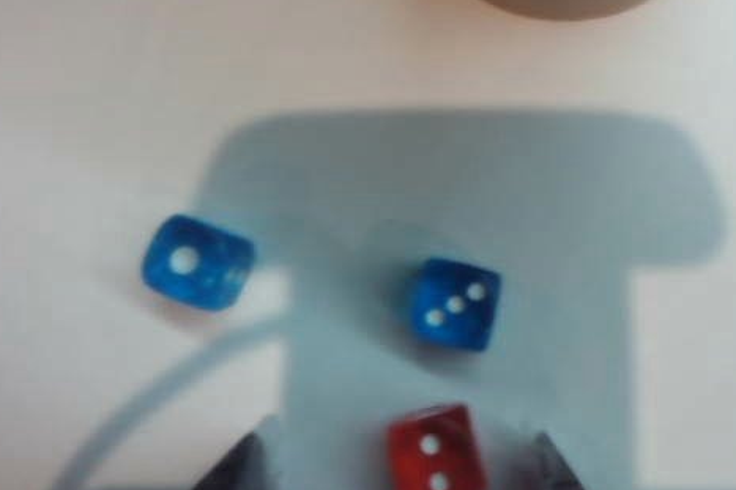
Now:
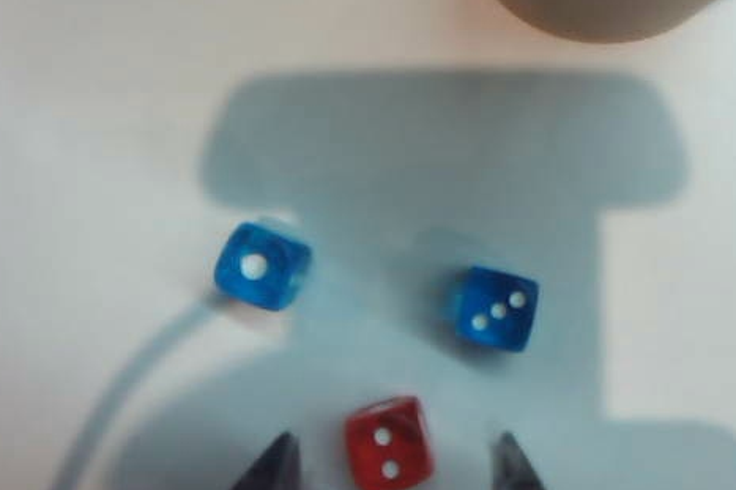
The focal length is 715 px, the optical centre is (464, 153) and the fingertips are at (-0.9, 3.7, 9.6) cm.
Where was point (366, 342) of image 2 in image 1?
[313, 343]
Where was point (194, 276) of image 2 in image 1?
[121, 273]
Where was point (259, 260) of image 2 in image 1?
[190, 254]
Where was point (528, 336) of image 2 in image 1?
[491, 332]
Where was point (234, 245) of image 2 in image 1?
[162, 238]
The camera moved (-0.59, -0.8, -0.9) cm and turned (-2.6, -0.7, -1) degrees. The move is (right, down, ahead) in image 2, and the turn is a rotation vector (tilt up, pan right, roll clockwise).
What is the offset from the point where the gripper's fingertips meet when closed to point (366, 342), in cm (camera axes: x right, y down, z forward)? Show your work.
Same point in image 1: (313, 343)
Lens distortion: small
Without the rotation = (313, 343) rotated by (2.6, 0.7, 1) degrees = (321, 306)
Parallax in x = 321 − 366 = -45 px
Pixels from centre = 321 − 464 = -143 px
Depth = (focal length × move right − pixels from centre × move ahead) ÷ parallax = (715 × (-0.59) − (-143) × (-0.9)) ÷ (-45) = (-421.85 − 128.7) ÷ (-45) = -550.55 ÷ (-45) = 12.2 cm
Right of the camera = (x − centre x) × depth ÷ focal length = (366 − 464) × 12.2 ÷ 715 = -1.7 cm
Down from the camera = (y − centre y) × depth ÷ focal length = (342 − 153) × 12.2 ÷ 715 = 3.2 cm
Offset = (right, down, depth) − fingertips = (-1.7, 3.2, 12.2) − (-0.9, 3.7, 9.6) = (-0.8, -0.5, 2.6) cm
Between the fingers? no
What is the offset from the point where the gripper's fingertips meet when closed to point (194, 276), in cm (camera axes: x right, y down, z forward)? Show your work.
Same point in image 1: (121, 273)
Lens distortion: small
Without the rotation = (121, 273) rotated by (2.6, 0.7, 1) degrees = (132, 233)
Parallax in x = 132 − 194 = -62 px
Pixels from centre = 132 − 464 = -332 px
Depth = (focal length × move right − pixels from centre × move ahead) ÷ parallax = (715 × (-0.59) − (-332) × (-0.9)) ÷ (-62) = (-421.85 − 298.8) ÷ (-62) = -720.65 ÷ (-62) = 11.6 cm
Right of the camera = (x − centre x) × depth ÷ focal length = (194 − 464) × 11.6 ÷ 715 = -4.4 cm
Down from the camera = (y − centre y) × depth ÷ focal length = (276 − 153) × 11.6 ÷ 715 = 2.0 cm
Offset = (right, down, depth) − fingertips = (-4.4, 2.0, 11.6) − (-0.9, 3.7, 9.6) = (-3.5, -1.7, 2.0) cm
Between the fingers? no
